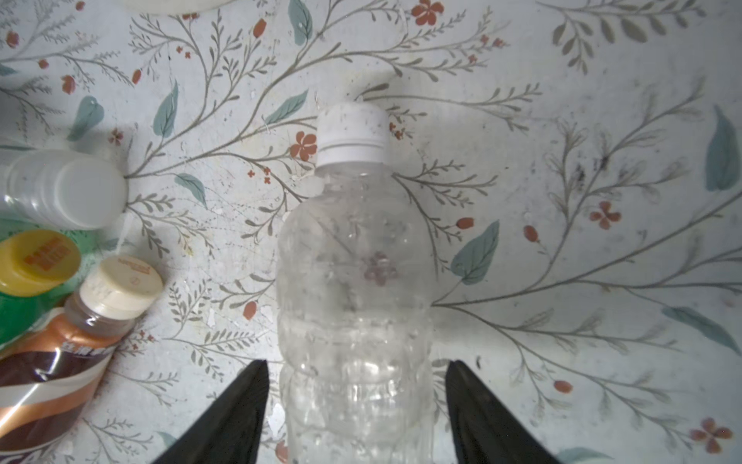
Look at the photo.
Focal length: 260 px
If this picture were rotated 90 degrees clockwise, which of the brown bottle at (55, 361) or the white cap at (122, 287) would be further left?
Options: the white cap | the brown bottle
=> the brown bottle
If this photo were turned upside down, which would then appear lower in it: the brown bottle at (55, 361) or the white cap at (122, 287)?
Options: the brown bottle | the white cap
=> the white cap
